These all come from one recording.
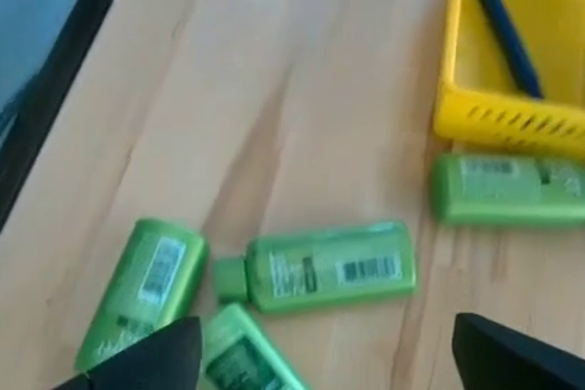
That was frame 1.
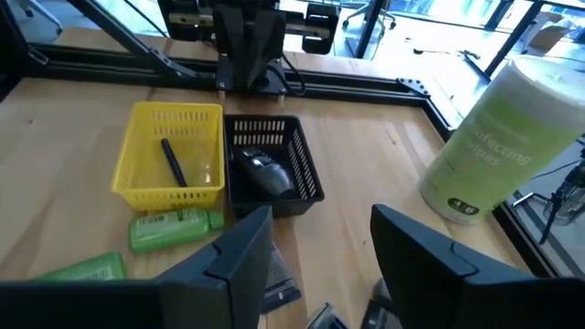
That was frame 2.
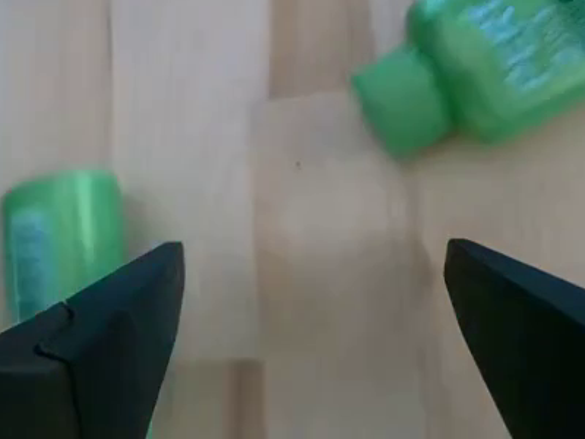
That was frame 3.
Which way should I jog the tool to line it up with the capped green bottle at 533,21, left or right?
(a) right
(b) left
a
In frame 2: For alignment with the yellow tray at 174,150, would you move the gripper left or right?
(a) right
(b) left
b
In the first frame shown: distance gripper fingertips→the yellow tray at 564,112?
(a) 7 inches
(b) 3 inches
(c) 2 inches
a
